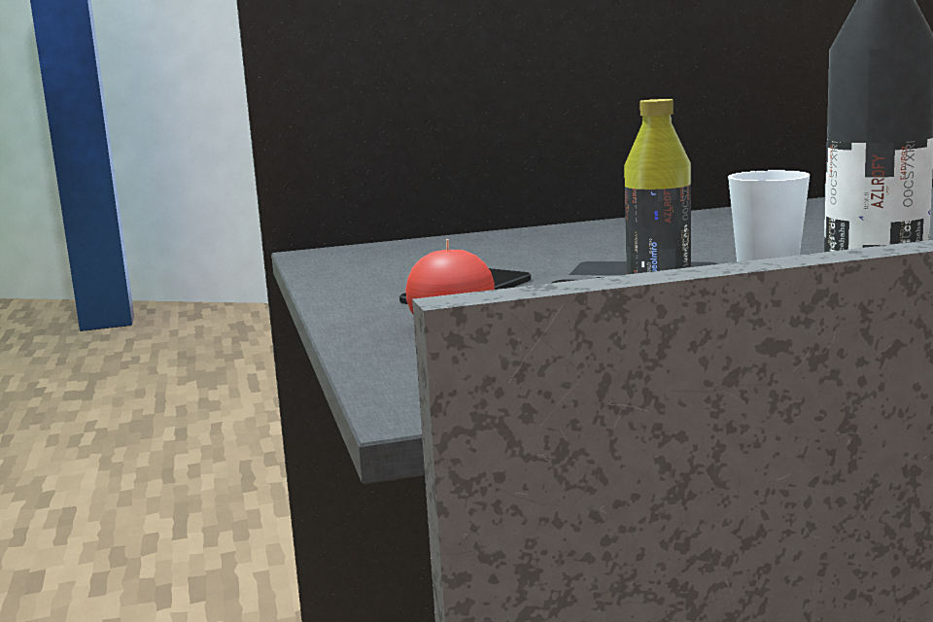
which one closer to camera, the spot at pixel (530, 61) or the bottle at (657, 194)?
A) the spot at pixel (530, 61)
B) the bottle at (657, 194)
B
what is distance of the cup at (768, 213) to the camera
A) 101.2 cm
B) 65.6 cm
A
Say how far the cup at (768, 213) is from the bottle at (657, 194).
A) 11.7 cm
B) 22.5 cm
A
